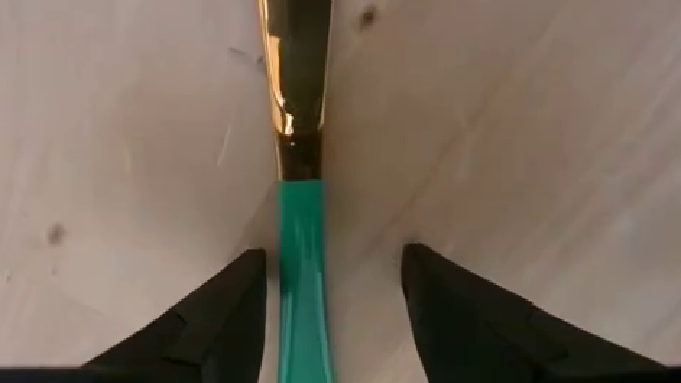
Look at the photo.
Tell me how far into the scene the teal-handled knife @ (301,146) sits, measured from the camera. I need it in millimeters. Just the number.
81
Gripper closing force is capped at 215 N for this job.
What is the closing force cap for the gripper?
215 N
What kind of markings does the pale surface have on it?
It has faint diagonal streaks and a few small dark spots.
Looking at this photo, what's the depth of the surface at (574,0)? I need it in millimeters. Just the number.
71
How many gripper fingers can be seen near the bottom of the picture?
Two gripper fingers are visible.
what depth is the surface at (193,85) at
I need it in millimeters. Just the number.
76
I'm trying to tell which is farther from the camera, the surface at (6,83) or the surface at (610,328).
surface at (610,328)
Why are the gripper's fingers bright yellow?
They aren't yellow; they're black.
